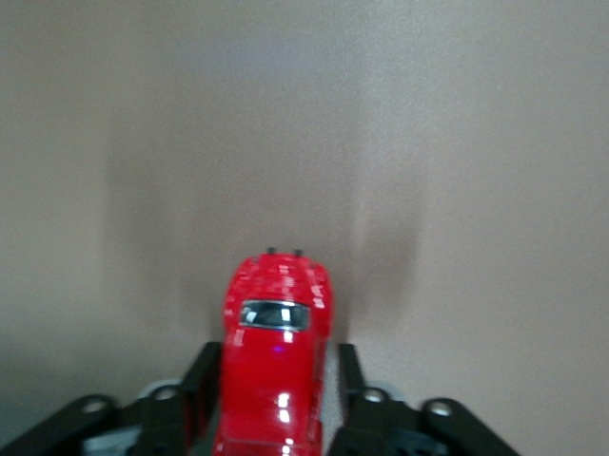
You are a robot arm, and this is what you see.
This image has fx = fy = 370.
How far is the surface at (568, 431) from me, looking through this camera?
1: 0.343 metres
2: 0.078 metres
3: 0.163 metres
3
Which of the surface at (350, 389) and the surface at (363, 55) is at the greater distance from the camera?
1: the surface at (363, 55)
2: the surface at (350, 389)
1
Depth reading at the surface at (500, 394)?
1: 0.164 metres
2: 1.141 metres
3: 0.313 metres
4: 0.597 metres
1
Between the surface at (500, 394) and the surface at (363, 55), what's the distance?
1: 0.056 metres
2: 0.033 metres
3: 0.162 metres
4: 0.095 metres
3
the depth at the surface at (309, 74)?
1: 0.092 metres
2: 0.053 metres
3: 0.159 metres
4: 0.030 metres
3
